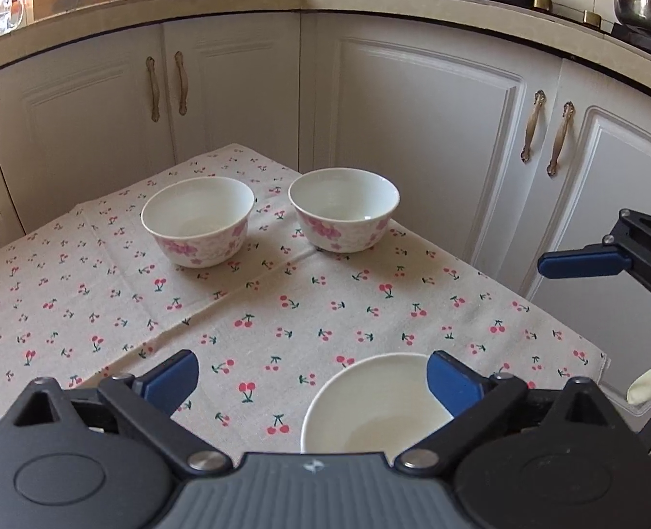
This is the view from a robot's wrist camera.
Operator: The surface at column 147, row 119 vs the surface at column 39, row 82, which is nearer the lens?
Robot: the surface at column 39, row 82
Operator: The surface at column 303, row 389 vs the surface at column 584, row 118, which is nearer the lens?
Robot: the surface at column 303, row 389
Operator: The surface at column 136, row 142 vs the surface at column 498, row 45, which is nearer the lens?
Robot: the surface at column 498, row 45
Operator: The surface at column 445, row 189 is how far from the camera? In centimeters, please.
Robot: 74.9cm
